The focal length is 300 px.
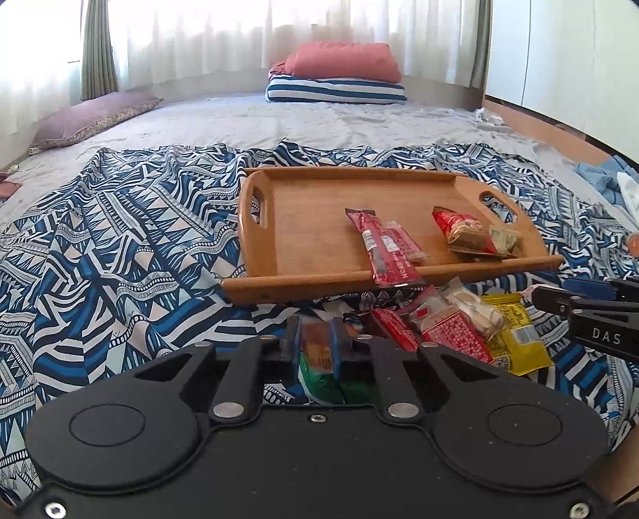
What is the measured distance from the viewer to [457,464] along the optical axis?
0.04 metres

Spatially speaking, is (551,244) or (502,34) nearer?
(551,244)

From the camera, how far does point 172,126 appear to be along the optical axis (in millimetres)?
831

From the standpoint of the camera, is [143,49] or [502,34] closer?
[502,34]

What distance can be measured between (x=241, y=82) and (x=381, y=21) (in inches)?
34.49

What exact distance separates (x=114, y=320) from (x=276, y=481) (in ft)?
0.75

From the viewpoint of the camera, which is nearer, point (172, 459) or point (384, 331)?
point (172, 459)

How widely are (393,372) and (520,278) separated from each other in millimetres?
261

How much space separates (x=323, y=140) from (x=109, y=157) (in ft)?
1.76

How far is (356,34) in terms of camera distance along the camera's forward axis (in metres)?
1.35

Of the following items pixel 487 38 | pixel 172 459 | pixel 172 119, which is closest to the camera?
pixel 172 459

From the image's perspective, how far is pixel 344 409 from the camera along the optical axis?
61 mm

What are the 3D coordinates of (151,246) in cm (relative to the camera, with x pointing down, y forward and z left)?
(-0.6, 29.0, 18.2)

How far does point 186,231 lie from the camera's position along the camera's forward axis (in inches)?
12.53

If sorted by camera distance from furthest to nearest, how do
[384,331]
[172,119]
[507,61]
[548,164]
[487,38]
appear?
[487,38] → [507,61] → [172,119] → [548,164] → [384,331]

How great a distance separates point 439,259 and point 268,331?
0.19 metres

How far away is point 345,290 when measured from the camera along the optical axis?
23.6cm

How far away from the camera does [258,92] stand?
1.45 meters

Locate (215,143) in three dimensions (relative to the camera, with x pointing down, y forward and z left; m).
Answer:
(-0.225, 0.569, 0.214)

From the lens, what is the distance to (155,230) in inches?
12.41

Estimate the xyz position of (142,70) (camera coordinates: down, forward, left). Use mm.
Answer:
(-1043, 1254, 1009)

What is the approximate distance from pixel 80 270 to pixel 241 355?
0.962 ft

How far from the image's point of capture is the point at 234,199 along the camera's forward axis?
38.0 centimetres
